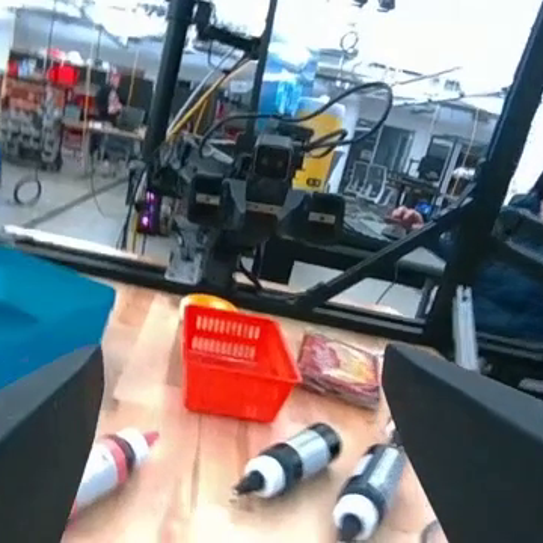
Q: gripper needs to avoid the nozzle located at 249,484 — move left or right?
1: left 2: right
A: 1
Q: If the gripper moves 41 centimeters forward, will its fingertips overshoot the nozzle located at 249,484?
1: Yes 2: No
A: 1
Q: Taking the red basket located at 243,376 as the starting point, is the nozzle located at 249,484 up or down in the frame?
1: down 2: up
A: 1
